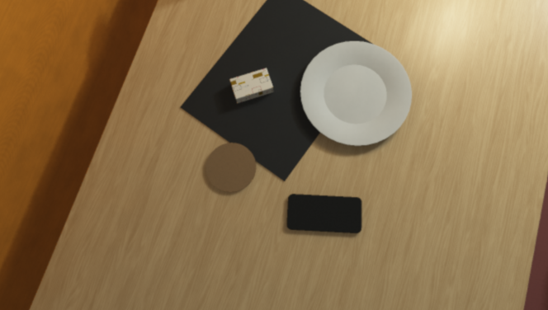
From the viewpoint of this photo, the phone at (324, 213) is 94.4 centimeters away.
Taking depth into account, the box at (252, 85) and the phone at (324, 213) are 29.9 centimeters apart.
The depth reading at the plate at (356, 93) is 100.0 centimeters.
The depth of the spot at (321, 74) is 100.6 centimeters.
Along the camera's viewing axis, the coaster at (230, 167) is 97.2 centimeters out.
